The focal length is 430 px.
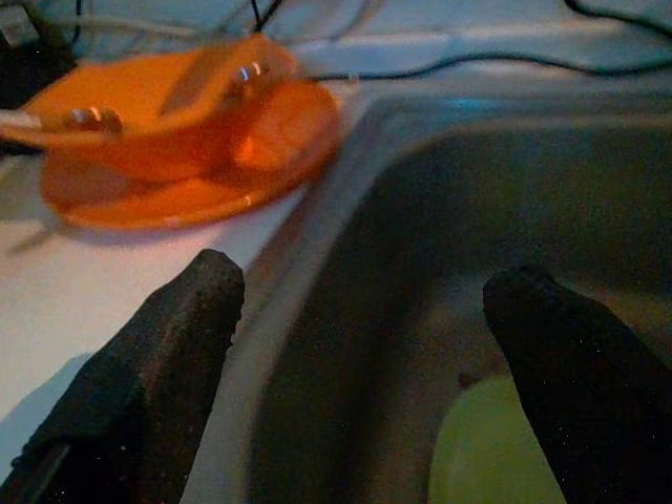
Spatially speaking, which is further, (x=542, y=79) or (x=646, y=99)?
(x=542, y=79)

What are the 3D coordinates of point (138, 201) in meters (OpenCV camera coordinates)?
(-0.125, -0.028, 0.262)

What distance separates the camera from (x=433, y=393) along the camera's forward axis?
0.319m

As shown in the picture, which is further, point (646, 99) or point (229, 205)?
point (646, 99)

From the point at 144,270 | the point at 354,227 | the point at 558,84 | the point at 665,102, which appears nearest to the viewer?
the point at 144,270

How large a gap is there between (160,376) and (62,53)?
598mm

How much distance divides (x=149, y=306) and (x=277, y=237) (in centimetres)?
15.4

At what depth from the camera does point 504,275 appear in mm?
97

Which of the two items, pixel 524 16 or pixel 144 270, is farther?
pixel 524 16

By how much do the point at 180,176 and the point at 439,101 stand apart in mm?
217

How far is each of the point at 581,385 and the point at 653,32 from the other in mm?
352

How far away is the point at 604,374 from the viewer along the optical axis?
0.067m

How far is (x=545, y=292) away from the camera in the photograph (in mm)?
83

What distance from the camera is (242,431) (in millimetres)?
141

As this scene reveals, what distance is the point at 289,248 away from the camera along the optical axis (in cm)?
22.2

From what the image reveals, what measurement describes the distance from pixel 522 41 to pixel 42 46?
525 mm

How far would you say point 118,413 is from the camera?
0.055m

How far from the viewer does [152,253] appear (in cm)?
22.6

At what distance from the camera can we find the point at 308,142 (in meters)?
0.302

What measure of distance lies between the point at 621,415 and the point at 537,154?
29.0 cm

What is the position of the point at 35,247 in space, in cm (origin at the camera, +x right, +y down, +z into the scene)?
(-17.9, 0.1, 24.6)

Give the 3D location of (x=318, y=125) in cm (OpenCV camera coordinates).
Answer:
(-1.3, -9.1, 31.7)

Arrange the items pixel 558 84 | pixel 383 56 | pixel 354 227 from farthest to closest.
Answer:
pixel 383 56
pixel 558 84
pixel 354 227
